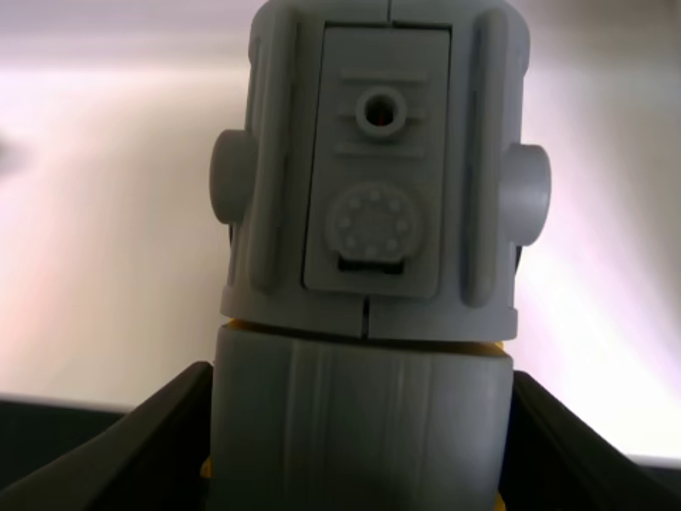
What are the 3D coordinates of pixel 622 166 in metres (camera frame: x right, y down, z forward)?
(0.101, -0.032, 0.165)

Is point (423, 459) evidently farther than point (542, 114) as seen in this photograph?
No

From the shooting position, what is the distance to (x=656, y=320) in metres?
0.148

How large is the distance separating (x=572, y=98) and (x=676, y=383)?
0.349 feet

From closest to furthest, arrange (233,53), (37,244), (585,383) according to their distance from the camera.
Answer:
(585,383) → (37,244) → (233,53)

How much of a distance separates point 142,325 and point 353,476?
0.393 feet

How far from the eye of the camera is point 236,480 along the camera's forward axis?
6.7cm

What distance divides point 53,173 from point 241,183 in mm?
152

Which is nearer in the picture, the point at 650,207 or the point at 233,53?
the point at 650,207

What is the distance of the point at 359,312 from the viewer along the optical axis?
0.067 metres

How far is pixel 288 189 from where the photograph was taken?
0.070m

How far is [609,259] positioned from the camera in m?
0.155

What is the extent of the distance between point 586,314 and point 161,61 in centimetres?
19.5

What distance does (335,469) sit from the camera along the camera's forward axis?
0.064 metres

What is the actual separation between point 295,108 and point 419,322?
3.8 centimetres

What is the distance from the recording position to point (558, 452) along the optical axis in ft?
0.211

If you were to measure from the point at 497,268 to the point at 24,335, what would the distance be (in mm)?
168

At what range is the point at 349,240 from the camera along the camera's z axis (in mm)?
65

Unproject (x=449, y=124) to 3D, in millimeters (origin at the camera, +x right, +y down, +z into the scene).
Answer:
(17, -20, 70)

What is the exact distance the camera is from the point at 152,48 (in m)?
0.200

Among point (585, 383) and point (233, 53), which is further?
point (233, 53)

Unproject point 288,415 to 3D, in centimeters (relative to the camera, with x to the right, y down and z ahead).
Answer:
(-0.7, 2.3, 6.6)

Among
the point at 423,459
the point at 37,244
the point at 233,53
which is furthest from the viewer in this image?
the point at 233,53
